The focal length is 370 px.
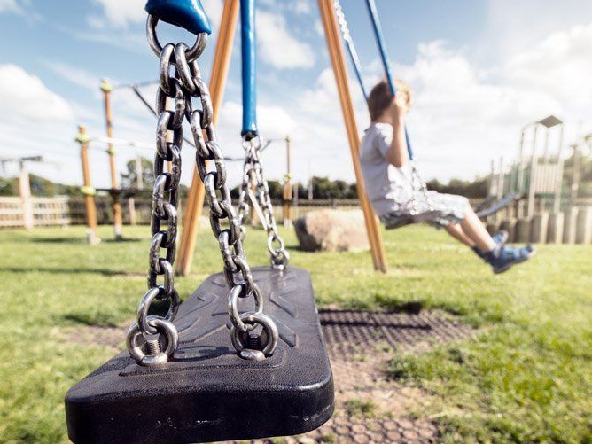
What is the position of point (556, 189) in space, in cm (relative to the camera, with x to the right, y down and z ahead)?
(659, -83, 880)

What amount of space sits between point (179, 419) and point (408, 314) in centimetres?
236

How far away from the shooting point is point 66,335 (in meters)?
2.53

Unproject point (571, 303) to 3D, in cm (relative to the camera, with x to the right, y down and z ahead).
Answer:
(230, 68, 288)

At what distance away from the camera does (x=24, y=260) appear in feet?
18.5

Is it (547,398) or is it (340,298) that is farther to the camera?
(340,298)

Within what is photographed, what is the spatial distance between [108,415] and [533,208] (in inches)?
428

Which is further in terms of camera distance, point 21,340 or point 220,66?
point 220,66

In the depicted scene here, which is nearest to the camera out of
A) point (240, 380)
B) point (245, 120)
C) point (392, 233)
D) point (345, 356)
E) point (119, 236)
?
point (240, 380)

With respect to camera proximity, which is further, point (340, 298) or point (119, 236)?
point (119, 236)

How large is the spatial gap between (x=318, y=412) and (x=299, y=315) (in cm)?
50

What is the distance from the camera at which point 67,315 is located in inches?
115

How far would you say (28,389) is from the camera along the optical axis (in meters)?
1.78

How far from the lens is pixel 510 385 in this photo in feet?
5.25

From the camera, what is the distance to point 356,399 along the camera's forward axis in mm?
1573

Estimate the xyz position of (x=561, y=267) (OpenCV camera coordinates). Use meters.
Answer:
(3.54, 0.60, 4.61)

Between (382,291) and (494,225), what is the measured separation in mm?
6301

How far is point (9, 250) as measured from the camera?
6.78 meters

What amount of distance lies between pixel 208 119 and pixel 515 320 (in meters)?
2.57

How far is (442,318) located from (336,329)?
82 centimetres

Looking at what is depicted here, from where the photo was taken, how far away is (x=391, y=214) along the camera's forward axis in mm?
2517

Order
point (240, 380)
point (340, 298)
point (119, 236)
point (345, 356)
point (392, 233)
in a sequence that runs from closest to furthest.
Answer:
point (240, 380) → point (345, 356) → point (340, 298) → point (119, 236) → point (392, 233)

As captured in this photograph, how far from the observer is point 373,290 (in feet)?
11.0
